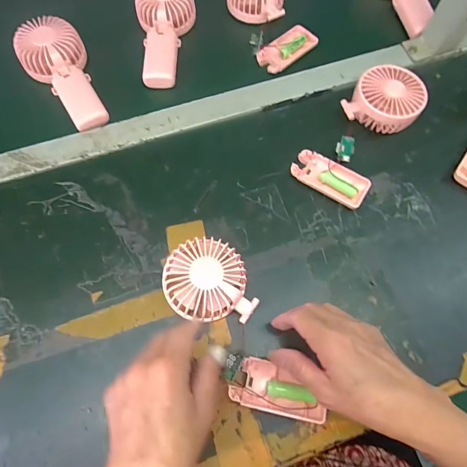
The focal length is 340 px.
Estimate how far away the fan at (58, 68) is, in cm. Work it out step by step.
Opposite edges: (34, 18), (89, 129)
Actual size ≈ 16.7 cm
Size in the image = √((89 − 34)² + (129 − 18)²) = 124 px
Distance from the camera = focal length × actual size / size in the image = 340 × 16.7 / 124 = 45.8 cm
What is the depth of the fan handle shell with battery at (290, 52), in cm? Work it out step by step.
Opposite edges: (260, 66), (310, 31)
Actual size ≈ 9.0 cm
Size in the image = √((310 − 260)² + (66 − 31)²) = 61 px
Distance from the camera = focal length × actual size / size in the image = 340 × 9.0 / 61 = 50.2 cm
